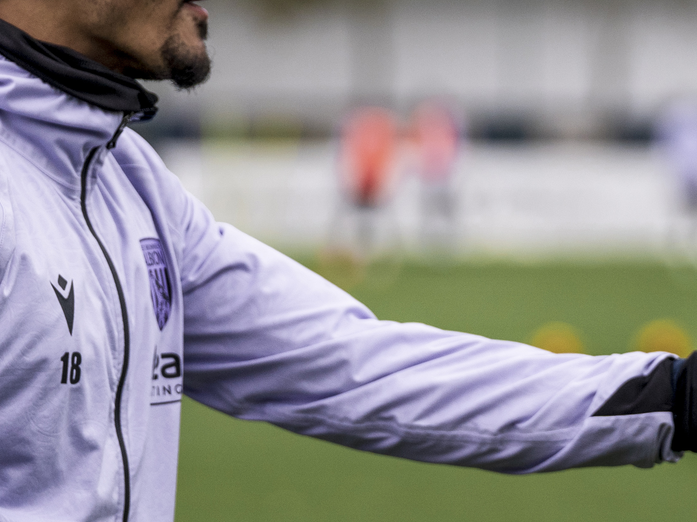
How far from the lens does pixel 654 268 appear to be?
24.8 meters

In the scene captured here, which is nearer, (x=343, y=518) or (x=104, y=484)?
(x=104, y=484)

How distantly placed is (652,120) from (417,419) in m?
36.7

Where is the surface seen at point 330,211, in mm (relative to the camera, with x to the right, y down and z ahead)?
(-278, -773, 29644)

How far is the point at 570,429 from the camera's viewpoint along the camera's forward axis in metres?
2.76

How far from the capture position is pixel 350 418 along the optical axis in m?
2.85

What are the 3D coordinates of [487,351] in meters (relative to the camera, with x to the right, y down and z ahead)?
(0.21, 0.13, 2.84)

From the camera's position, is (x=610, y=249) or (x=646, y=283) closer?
(x=646, y=283)

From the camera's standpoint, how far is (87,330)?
2.26 metres

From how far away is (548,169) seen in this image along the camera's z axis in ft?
101

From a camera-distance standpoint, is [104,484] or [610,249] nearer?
[104,484]

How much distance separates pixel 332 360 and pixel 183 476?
725 cm

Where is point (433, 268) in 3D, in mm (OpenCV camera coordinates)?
(1100, 96, 24599)

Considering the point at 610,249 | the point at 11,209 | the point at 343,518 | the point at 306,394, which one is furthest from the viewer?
the point at 610,249

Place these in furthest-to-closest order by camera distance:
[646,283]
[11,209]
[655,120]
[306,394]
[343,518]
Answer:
[655,120] > [646,283] > [343,518] > [306,394] > [11,209]

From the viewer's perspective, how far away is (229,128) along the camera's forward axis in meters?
36.7

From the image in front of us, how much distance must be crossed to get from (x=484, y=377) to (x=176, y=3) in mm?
739

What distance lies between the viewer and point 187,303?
2779 millimetres

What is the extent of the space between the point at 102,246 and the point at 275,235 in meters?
26.7

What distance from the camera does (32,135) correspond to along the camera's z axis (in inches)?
91.2

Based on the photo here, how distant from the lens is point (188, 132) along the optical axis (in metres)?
34.3

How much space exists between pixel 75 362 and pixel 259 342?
24.3 inches

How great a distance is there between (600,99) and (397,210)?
15044 millimetres
